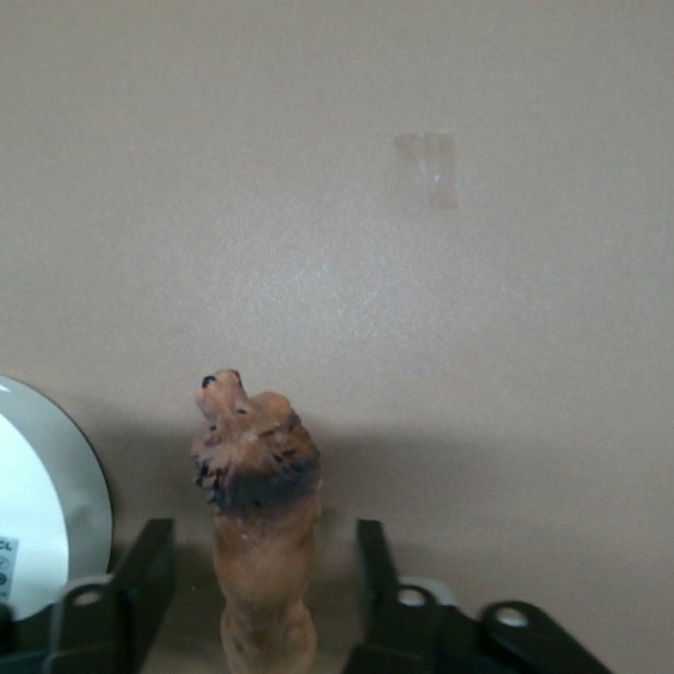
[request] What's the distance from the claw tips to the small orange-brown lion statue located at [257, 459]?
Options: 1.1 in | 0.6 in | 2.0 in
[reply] 2.0 in
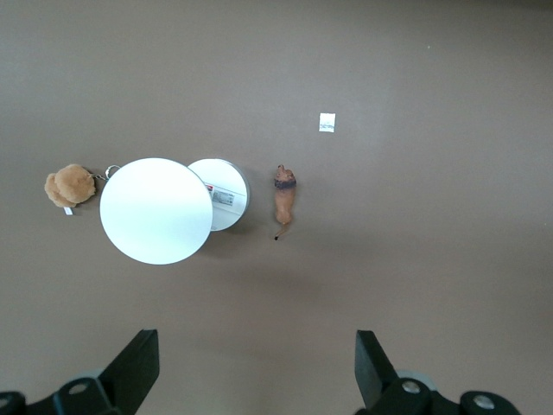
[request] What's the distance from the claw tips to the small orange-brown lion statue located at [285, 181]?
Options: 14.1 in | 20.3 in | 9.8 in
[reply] 14.1 in
